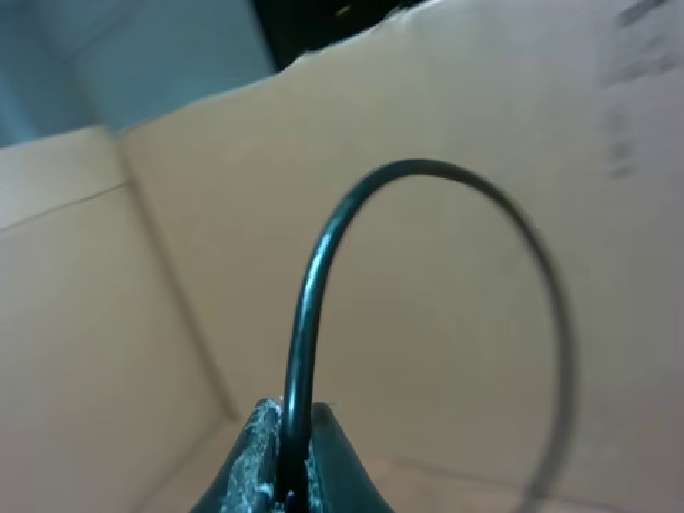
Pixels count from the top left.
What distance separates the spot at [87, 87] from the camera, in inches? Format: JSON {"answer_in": 148.6}
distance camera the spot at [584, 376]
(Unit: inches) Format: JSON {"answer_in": 25.5}
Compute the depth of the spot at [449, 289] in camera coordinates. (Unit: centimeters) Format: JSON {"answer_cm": 69.5}
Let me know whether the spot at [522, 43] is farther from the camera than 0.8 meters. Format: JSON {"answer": false}
